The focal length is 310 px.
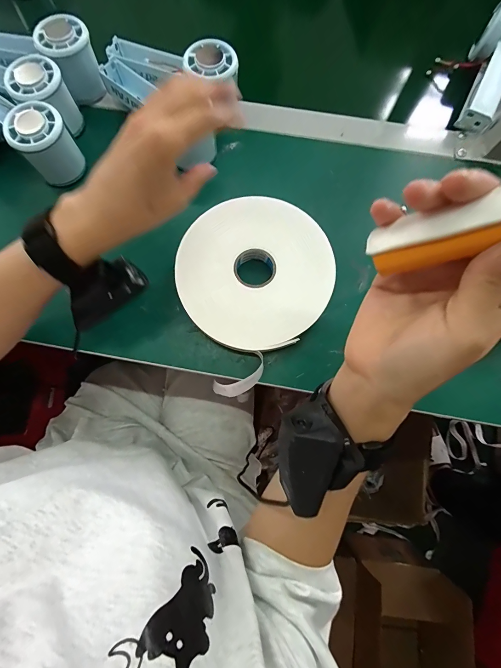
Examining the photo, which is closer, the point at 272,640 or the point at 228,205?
the point at 272,640

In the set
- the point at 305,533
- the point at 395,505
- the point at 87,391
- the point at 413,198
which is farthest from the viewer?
the point at 395,505

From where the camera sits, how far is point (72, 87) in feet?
1.132

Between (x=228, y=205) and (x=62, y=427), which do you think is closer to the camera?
(x=228, y=205)

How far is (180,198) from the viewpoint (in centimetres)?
23.5

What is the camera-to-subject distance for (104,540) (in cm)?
20.6

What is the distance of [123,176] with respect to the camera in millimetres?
203

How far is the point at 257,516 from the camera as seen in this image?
0.259 meters

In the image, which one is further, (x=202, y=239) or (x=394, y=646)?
(x=394, y=646)

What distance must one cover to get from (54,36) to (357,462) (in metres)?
0.502

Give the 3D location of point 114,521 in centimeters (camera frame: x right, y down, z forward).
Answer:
(-9.9, 13.6, 21.8)

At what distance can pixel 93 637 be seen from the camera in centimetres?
16.2

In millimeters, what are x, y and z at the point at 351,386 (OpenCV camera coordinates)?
(64, 33, 195)

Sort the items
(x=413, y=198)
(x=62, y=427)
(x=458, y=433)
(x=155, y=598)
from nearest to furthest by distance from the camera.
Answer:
(x=413, y=198)
(x=155, y=598)
(x=62, y=427)
(x=458, y=433)

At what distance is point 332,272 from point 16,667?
33.8 cm

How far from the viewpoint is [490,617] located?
770 millimetres

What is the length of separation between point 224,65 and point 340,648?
1068 mm

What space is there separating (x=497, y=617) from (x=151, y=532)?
102.6cm

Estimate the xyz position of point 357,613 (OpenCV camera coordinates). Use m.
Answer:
(0.242, 0.635, 0.696)

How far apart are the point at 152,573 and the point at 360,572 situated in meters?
0.756

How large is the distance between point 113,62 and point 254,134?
17.4 centimetres

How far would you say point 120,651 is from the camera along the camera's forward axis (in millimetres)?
158

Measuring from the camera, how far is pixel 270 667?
0.178m
